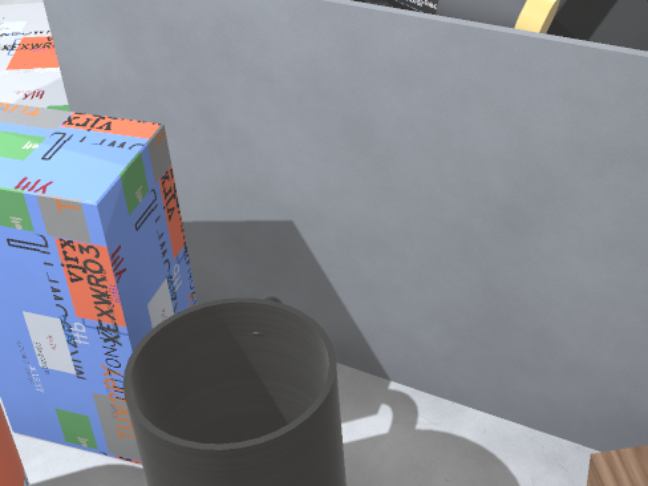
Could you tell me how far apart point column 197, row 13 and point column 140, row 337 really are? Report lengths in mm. 154
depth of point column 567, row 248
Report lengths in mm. 484
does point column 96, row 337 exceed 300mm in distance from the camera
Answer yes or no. yes
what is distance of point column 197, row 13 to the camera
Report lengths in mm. 510
